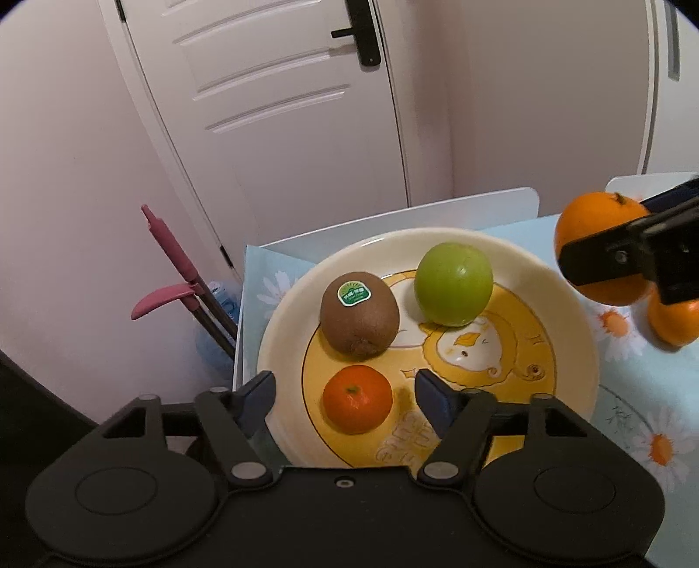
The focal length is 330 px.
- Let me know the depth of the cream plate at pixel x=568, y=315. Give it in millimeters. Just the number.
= 169
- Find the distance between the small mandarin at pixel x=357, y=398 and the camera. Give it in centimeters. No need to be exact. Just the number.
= 16
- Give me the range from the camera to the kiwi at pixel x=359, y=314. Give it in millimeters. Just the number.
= 189
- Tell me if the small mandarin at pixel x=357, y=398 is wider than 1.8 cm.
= Yes
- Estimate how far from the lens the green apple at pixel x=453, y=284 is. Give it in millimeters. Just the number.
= 184
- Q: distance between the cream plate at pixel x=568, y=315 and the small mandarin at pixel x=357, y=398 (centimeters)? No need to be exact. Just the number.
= 14
